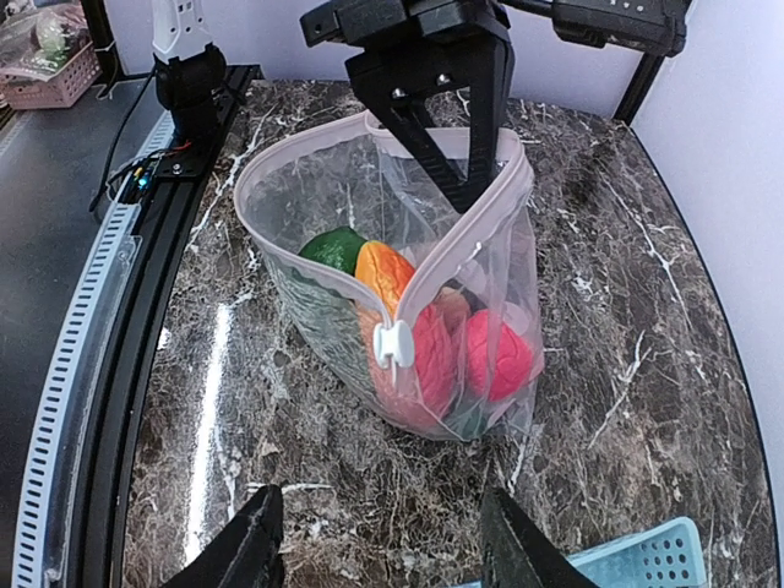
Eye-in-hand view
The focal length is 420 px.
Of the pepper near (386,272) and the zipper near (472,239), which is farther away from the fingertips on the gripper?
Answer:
the pepper
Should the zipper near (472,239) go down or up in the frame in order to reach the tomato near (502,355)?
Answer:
down
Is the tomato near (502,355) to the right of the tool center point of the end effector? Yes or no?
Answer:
yes
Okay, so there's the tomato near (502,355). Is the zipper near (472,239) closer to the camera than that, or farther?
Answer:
closer
